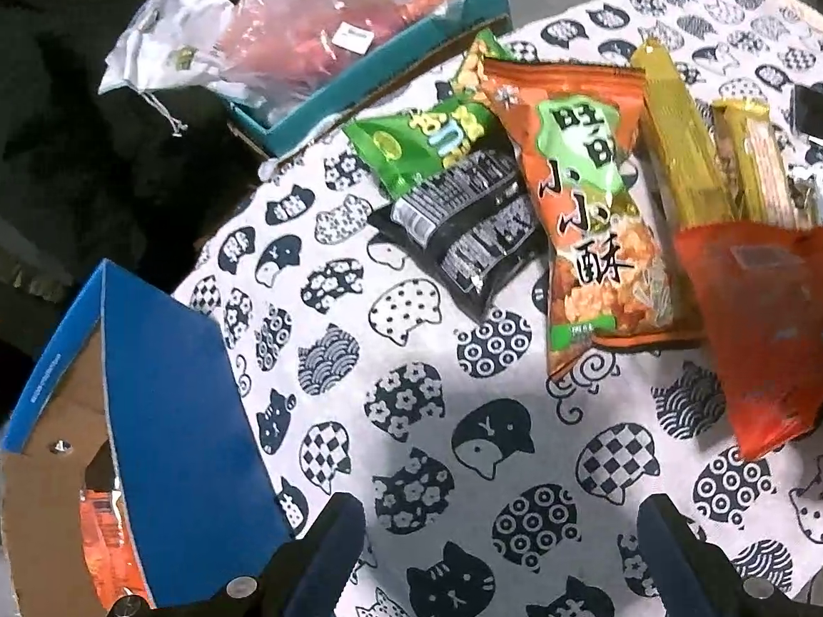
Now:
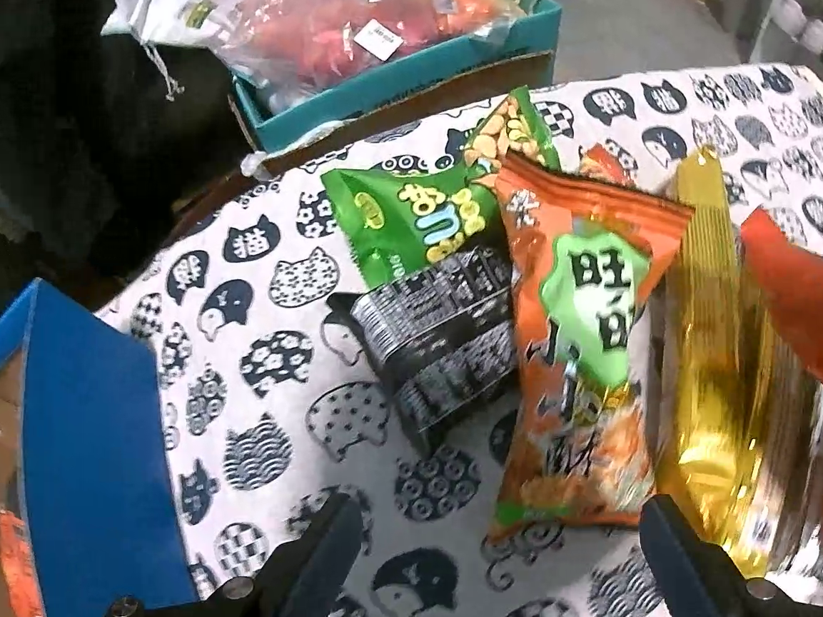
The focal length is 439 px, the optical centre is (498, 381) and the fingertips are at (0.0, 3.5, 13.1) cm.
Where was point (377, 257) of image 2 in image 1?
[402, 181]
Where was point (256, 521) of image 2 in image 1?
[334, 416]
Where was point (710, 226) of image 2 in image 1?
[669, 92]
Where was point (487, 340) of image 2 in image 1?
[509, 213]
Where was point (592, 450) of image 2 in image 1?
[614, 254]
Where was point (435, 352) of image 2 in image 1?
[467, 225]
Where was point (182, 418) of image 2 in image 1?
[252, 363]
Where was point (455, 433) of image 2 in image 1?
[501, 297]
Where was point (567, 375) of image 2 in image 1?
[574, 194]
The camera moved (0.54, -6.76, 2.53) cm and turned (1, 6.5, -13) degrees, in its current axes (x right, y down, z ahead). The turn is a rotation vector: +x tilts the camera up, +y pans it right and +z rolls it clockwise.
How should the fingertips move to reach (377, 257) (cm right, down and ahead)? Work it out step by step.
Same point in image 1: (402, 181)
Lens distortion: too large to triangulate
Depth by eye ≈ 21.1 cm
Right of the camera ≈ -6.2 cm
Down from the camera ≈ -6.3 cm
From the fingertips = (right, down, depth) - fingertips = (-6.2, -6.3, 21.1) - (0.0, 3.5, 13.1) = (-6.2, -9.8, 8.0) cm
Would closing now pinch that exact spot? no
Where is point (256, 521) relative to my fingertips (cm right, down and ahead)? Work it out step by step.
Same point in image 1: (334, 416)
Lens distortion: too large to triangulate
Depth by eye ≈ 18.0 cm
Right of the camera ≈ -11.6 cm
Down from the camera ≈ 6.7 cm
From the fingertips = (right, down, depth) - fingertips = (-11.6, 6.7, 18.0) - (0.0, 3.5, 13.1) = (-11.6, 3.2, 4.9) cm
Would closing now pinch that exact spot? no
